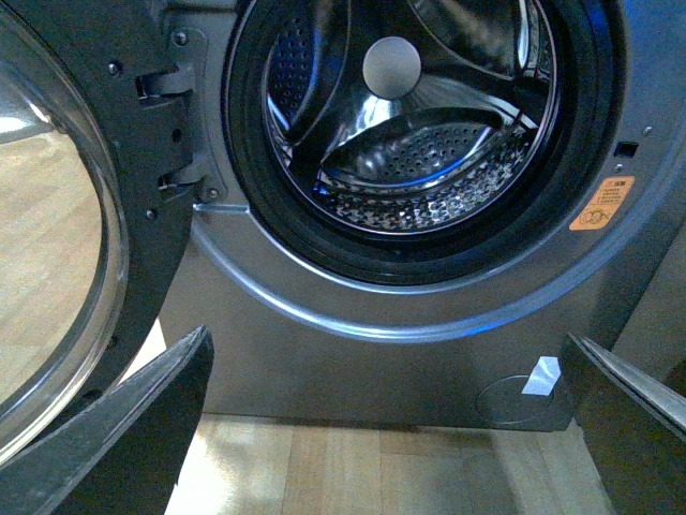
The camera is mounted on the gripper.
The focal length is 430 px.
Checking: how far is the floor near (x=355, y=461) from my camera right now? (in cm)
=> Estimated at 65.2 centimetres.
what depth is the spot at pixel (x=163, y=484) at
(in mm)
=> The camera is 80 millimetres from the spot at pixel (x=163, y=484).
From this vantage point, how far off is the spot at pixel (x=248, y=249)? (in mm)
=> Around 513 millimetres.
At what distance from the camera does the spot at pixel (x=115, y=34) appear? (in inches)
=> Close to 12.3 inches.
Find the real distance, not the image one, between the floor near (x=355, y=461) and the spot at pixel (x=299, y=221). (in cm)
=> I'd say 38.4 centimetres.
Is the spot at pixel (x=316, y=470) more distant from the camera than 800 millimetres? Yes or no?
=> No.
